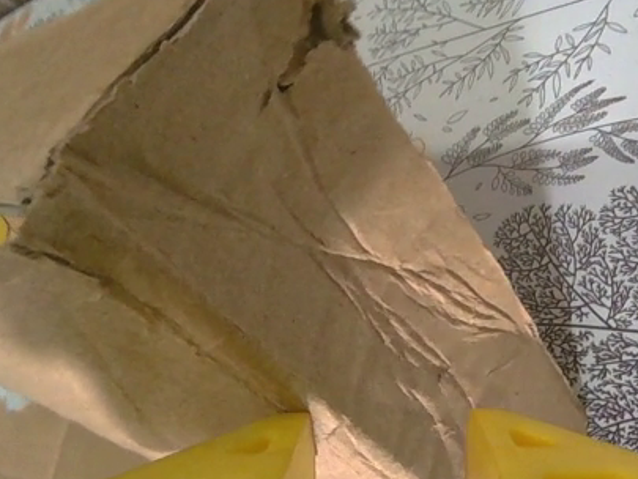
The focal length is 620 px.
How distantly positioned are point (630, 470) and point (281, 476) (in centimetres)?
4.0

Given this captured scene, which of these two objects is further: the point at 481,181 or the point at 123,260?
the point at 481,181

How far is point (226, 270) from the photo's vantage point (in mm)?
81

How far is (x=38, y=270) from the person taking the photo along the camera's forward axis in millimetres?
72

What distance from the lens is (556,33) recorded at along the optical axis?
215 mm

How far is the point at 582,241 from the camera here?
19.0 cm

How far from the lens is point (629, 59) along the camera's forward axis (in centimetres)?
19.4

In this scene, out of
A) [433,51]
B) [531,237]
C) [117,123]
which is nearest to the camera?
[117,123]

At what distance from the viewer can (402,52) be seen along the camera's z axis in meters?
0.267

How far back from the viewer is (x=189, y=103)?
0.078m

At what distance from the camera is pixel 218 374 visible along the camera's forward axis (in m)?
0.086

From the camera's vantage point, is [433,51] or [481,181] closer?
[481,181]

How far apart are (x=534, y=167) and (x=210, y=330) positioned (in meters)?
0.159

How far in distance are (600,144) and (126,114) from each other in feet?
0.549

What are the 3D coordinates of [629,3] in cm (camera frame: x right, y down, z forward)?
(10.7, -8.2, 19.9)

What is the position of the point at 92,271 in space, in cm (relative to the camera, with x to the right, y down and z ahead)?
(-2.5, 0.4, 7.2)

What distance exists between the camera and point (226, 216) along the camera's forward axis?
8.2cm

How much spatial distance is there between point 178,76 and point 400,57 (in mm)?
207

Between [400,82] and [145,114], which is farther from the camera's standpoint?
[400,82]

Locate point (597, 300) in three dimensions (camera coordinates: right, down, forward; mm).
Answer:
(85, 19, 182)

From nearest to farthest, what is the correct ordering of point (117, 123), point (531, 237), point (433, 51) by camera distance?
point (117, 123) → point (531, 237) → point (433, 51)

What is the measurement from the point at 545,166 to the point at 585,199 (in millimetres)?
20

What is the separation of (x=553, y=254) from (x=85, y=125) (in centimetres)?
16.3
